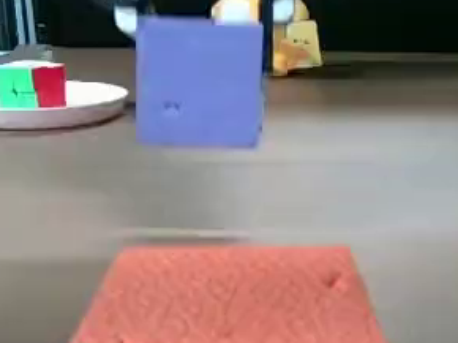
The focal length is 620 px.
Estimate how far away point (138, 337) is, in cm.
11.9
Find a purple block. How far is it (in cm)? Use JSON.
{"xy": [199, 87], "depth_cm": 26.3}
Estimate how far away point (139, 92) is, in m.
0.267
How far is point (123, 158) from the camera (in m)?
0.487
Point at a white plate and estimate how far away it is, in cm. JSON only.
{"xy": [101, 103], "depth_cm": 60.8}
